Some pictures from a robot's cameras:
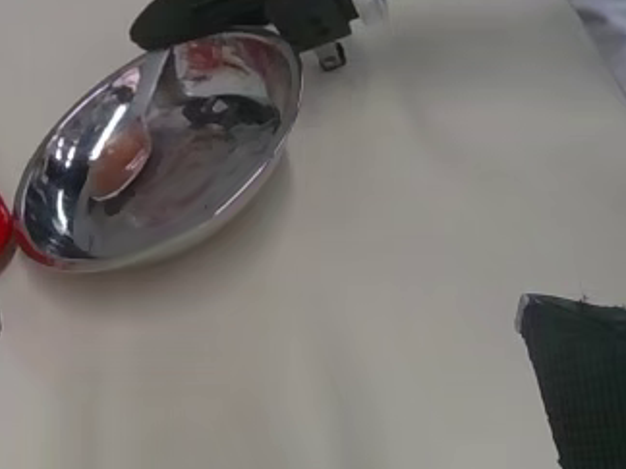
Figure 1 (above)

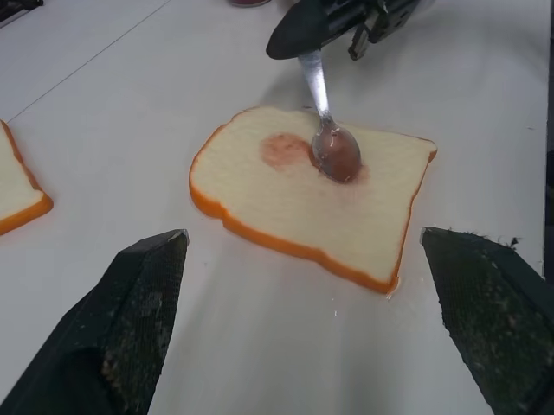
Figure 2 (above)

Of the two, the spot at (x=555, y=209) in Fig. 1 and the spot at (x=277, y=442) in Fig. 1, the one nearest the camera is the spot at (x=277, y=442) in Fig. 1.
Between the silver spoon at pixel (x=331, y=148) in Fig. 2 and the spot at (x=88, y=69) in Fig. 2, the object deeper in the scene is the spot at (x=88, y=69) in Fig. 2.
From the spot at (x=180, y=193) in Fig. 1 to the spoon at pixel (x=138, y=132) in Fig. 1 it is 4 centimetres.
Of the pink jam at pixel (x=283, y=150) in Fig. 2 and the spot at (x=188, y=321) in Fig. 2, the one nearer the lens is the spot at (x=188, y=321) in Fig. 2.
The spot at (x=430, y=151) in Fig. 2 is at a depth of 22 centimetres.
